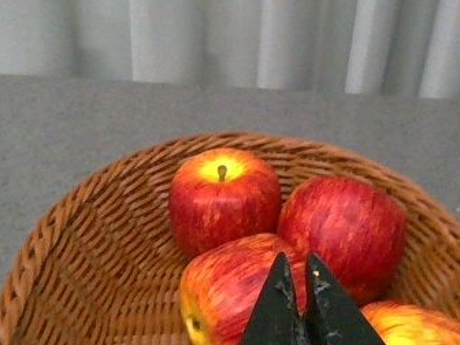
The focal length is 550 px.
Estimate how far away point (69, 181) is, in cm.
43.8
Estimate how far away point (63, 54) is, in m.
0.62
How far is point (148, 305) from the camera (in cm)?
31.5
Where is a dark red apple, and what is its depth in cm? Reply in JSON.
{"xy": [344, 230], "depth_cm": 27.6}
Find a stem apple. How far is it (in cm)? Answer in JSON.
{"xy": [225, 199], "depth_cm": 29.7}
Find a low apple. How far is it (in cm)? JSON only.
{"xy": [225, 303], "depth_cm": 24.2}
